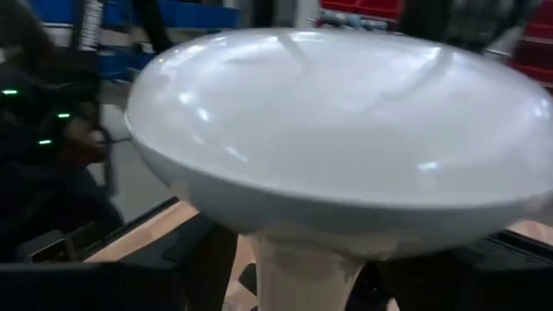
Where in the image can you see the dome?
(346, 121)

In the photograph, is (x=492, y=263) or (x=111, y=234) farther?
(x=111, y=234)

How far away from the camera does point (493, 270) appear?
0.178 feet

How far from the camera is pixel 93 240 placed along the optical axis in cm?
39.1

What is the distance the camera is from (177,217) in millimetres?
476

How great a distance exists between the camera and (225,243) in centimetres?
8.2

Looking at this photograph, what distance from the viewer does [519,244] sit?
19.72 inches

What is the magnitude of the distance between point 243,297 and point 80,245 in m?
0.226

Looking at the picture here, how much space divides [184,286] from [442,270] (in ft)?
0.189

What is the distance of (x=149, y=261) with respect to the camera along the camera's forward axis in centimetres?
5.7

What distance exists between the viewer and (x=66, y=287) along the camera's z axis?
3.5cm

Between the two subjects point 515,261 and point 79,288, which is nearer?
point 79,288

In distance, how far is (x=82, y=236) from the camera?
37.4 cm

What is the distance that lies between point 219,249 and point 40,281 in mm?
47

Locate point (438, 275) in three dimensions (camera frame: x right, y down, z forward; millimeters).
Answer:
(38, 28, 66)

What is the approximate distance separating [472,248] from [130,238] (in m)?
0.459

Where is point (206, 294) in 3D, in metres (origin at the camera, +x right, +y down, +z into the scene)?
(-0.018, 0.034, 0.070)

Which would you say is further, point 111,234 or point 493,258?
point 111,234
